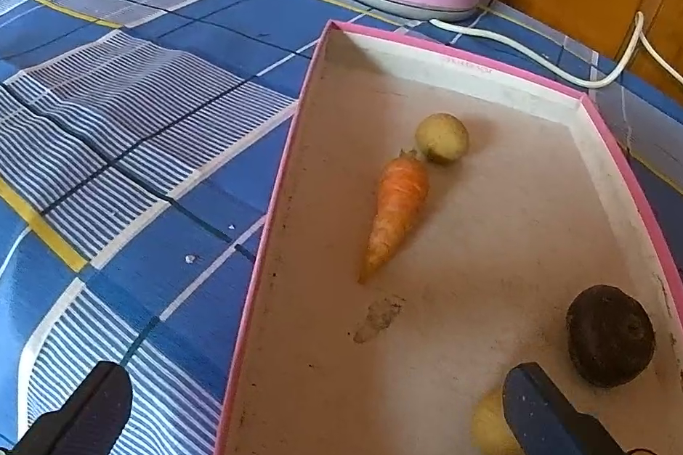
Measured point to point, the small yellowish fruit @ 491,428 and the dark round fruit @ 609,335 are 2.6 in apart.
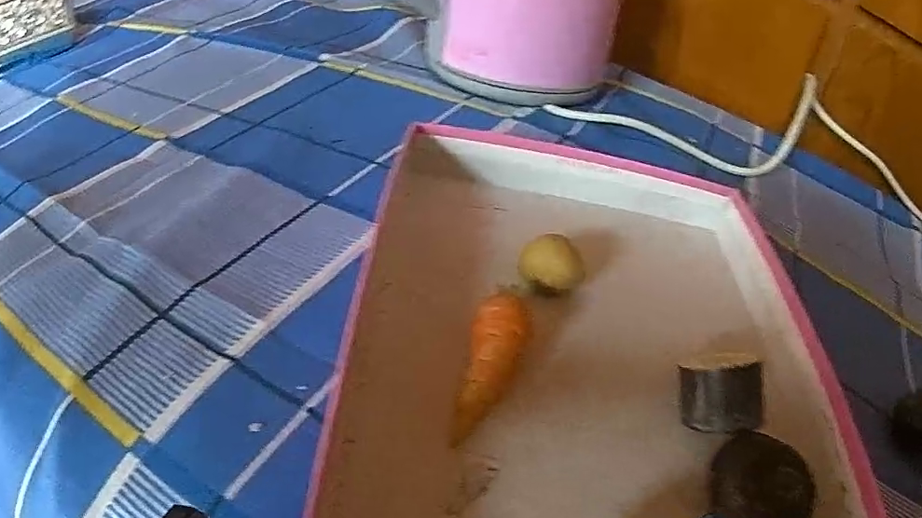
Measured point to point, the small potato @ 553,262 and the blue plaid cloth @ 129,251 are 7.6 in apart.
